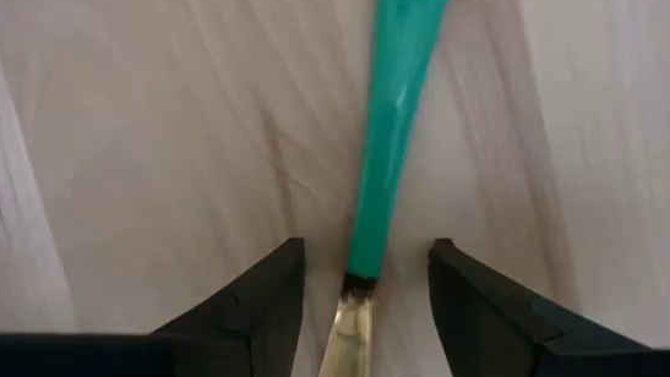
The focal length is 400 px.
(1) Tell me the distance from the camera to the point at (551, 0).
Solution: 3.6 inches.
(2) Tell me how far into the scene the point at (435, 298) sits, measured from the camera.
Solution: 3.9 inches.
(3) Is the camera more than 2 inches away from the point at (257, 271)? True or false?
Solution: True.
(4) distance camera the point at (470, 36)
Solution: 3.6 inches.
